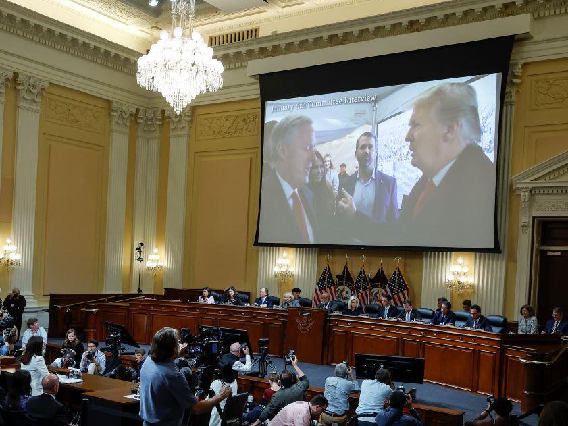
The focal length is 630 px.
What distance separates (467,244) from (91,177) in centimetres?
983

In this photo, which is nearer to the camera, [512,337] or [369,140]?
[512,337]

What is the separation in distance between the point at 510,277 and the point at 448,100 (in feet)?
12.6

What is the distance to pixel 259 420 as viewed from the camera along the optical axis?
633 cm

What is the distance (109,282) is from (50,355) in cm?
575

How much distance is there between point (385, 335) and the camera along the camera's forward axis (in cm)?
1081

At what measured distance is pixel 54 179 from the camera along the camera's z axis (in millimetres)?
15925

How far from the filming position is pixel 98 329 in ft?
45.5

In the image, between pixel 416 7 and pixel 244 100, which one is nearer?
pixel 416 7

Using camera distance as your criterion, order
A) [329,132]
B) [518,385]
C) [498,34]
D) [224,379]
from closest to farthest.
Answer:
[224,379]
[518,385]
[498,34]
[329,132]

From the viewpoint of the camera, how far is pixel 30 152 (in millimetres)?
15196

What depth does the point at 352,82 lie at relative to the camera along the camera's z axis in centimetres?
1472

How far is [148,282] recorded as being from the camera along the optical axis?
58.3ft

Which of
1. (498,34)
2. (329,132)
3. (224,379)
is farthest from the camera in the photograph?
(329,132)

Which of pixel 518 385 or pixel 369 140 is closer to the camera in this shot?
pixel 518 385

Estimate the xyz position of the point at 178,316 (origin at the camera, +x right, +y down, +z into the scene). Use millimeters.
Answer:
(-2219, 2176, 13362)

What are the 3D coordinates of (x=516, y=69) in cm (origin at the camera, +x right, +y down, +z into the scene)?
(471, -290, 1281)

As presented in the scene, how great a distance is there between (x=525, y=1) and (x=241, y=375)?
30.3 ft

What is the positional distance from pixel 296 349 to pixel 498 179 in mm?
5170

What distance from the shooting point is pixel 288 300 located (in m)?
13.0

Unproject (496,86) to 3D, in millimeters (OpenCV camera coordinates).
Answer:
(4242, -2540, 12645)

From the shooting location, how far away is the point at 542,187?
1221 centimetres

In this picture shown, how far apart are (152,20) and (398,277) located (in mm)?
9654
